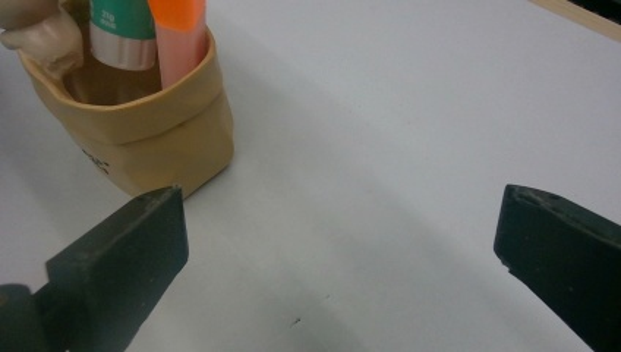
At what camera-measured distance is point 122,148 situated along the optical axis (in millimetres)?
124

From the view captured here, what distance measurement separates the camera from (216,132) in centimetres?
15.2

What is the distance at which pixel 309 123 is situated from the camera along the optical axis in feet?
0.693

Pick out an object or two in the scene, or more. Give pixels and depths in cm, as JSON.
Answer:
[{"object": "pouch", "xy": [147, 138], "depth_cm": 12.3}]

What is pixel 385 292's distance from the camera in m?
0.157

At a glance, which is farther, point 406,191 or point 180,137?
point 406,191

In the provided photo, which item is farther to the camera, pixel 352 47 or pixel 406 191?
pixel 352 47

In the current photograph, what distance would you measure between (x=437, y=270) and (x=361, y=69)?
15.5cm

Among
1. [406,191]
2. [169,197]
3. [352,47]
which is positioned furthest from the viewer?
[352,47]

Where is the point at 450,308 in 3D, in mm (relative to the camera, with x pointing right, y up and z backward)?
(69, -65, -155)

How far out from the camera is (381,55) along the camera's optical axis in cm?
25.7

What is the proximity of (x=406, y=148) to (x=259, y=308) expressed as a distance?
0.429ft

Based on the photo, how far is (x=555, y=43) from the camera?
28.7 cm

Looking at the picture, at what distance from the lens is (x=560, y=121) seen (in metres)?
0.233

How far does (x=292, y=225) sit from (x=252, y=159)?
49 mm

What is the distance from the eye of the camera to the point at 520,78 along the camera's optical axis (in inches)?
10.07

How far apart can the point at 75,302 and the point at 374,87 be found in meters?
0.219

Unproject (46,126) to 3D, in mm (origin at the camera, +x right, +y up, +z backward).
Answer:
(-160, 29, -192)
